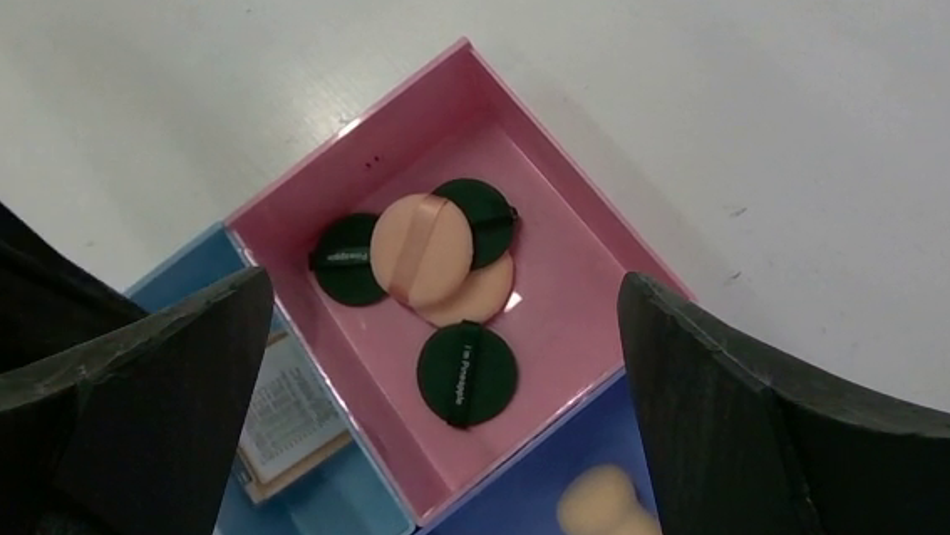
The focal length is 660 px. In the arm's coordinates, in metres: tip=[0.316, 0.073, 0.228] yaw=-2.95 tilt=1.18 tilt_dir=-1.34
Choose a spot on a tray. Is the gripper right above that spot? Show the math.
Tray: at (454, 123)
Where the gripper would land: (502, 356)
Gap right in the image ≈ -0.024 m
Gap up in the image ≈ 0.129 m
Image right, in the arm's axes = (cos(yaw), sin(yaw)) = (cos(-2.95), sin(-2.95)) = (-0.982, -0.190)
Image up, in the arm's axes = (-sin(yaw), cos(yaw)) = (0.190, -0.982)
Move = gap right × image right + gap up × image up = -0.024 × (-0.982, -0.190) + 0.129 × (0.190, -0.982) = (0.048, -0.122) m
Goal = tip + move = (0.316, 0.073) + (0.048, -0.122) = (0.364, -0.049) m
Distance to move = √(0.048² + (-0.122)²) = 0.131 m
Lined up (within 0.02 m)? 0.131 ≥ 0.02, so no
